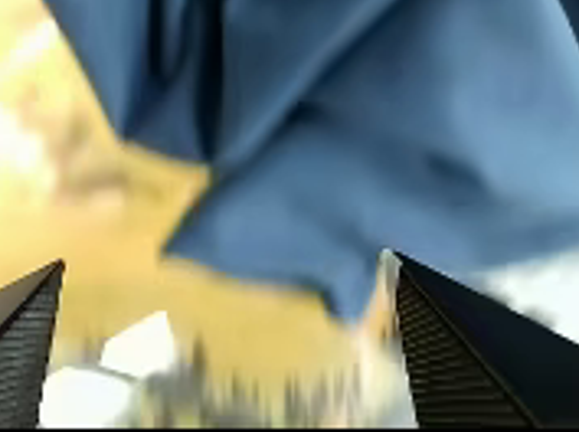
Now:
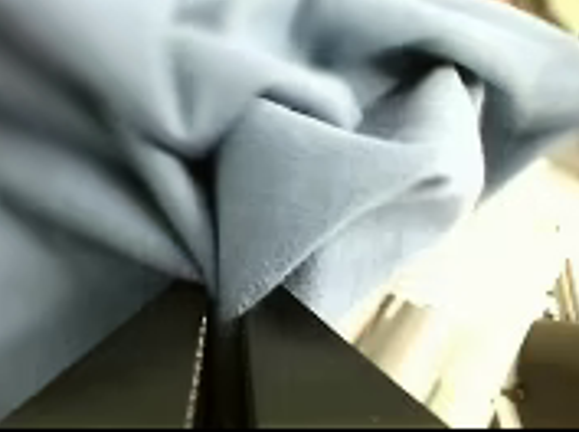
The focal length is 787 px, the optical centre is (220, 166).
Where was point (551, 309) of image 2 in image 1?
out of view
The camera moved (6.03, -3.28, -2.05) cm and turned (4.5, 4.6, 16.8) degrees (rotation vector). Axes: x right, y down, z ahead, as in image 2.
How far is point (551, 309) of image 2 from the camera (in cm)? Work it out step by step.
Match in image 1: out of view, so can't triangulate
Depth ≈ 72.6 cm
